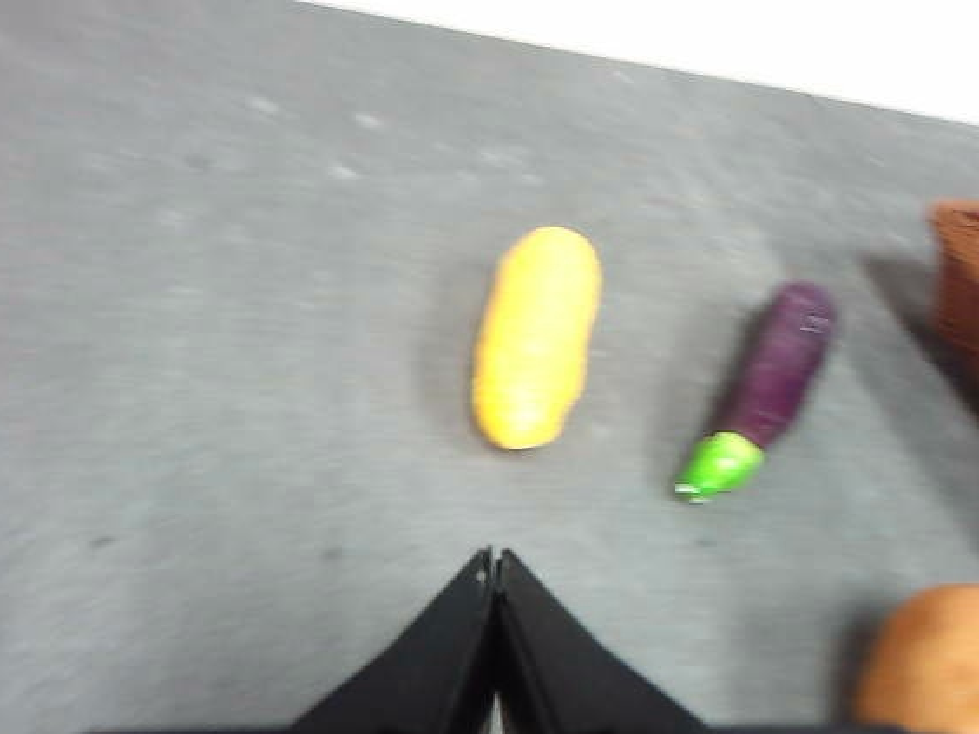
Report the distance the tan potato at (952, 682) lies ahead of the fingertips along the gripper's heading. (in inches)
Along the gripper's pointing direction, the tan potato at (952, 682) lies ahead of the fingertips by 3.0 in.
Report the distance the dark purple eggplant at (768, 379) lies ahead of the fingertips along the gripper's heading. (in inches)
Along the gripper's pointing direction, the dark purple eggplant at (768, 379) lies ahead of the fingertips by 8.5 in.
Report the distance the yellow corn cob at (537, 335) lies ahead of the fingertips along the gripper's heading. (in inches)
Along the gripper's pointing direction, the yellow corn cob at (537, 335) lies ahead of the fingertips by 7.9 in.
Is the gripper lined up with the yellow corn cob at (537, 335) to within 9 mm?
No.
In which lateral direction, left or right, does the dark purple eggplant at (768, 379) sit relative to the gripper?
To line up with the dark purple eggplant at (768, 379), the gripper must shift right.
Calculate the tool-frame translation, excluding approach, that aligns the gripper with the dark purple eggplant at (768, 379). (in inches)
To center the dark purple eggplant at (768, 379) on the tool axis, the gripper moves 4.7 in right and 1.3 in down.
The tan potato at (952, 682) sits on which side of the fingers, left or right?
Aligning the TCP with the tan potato at (952, 682) requires a shift to the right.
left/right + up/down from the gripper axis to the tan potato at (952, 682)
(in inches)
In the gripper frame, pointing the fingers straight at the tan potato at (952, 682) calls for a shift of 5.3 in right and 3.3 in down.
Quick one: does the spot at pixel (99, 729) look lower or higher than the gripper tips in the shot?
In the shot, the spot at pixel (99, 729) appears lower than the gripper tips.
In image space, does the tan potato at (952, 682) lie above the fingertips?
No.
